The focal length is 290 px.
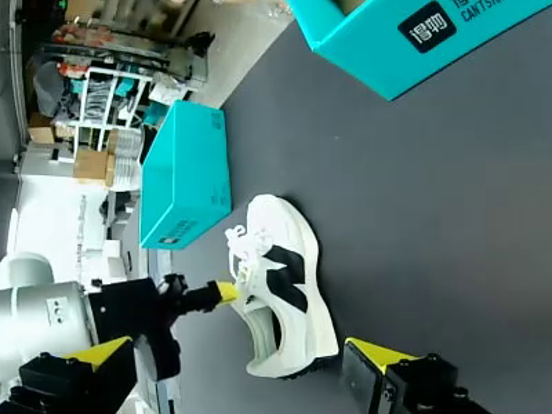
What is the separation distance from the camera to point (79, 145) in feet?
13.517

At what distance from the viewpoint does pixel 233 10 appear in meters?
2.800

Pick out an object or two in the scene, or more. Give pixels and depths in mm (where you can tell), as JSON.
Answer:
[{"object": "shoebox", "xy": [428, 3]}, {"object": "shoe", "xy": [287, 300], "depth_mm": 363}]

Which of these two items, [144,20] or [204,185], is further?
[144,20]

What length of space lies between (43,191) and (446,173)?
5467 mm

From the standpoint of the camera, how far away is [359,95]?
39.0 cm

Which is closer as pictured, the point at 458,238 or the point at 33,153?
the point at 458,238

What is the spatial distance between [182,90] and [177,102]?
301.4 centimetres

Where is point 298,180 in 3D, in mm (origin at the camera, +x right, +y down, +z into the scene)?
(38, -45, 483)

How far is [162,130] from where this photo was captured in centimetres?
77.8

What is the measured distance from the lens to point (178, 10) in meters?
3.931

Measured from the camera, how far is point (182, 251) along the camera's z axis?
890 mm

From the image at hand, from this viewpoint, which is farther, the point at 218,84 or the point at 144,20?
the point at 144,20

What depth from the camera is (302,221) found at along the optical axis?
0.442m

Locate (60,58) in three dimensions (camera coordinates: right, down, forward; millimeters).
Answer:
(-2352, -1805, 2307)

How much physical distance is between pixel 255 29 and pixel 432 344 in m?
2.754

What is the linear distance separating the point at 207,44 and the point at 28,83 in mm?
2962

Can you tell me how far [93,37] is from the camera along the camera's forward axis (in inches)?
94.71
